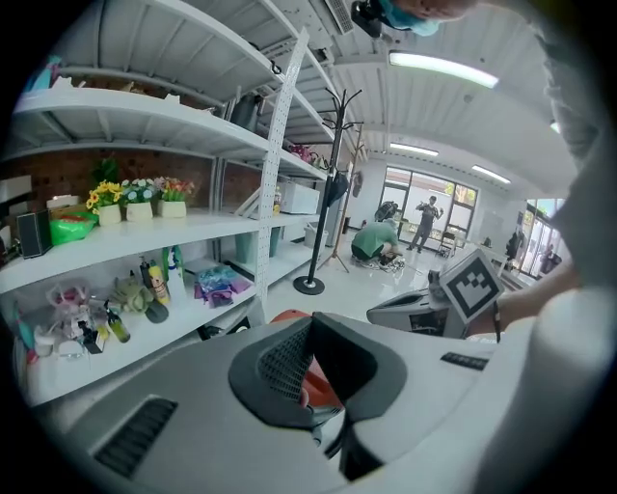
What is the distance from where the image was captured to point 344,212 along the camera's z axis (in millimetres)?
1603

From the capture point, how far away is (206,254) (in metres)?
1.094

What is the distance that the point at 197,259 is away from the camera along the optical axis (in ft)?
3.323

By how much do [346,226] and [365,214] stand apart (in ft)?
3.893

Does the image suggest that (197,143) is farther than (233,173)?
No

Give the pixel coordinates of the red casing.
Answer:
(313, 381)

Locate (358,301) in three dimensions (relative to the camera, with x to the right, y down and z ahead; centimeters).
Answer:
(41.5, 49.1, 121.4)

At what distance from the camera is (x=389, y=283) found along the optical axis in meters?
1.613

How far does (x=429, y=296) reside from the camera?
17.0 centimetres

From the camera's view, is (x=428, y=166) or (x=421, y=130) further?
(x=428, y=166)

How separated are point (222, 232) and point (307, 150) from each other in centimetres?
103.6

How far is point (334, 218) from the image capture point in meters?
2.426

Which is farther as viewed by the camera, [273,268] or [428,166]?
[428,166]

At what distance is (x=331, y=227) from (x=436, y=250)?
14.583 feet

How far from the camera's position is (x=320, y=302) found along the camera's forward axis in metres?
1.133

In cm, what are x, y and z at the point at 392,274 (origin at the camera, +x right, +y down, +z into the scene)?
(115.0, 39.8, 188.2)

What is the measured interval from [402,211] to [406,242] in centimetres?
108.8

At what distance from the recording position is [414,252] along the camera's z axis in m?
3.534
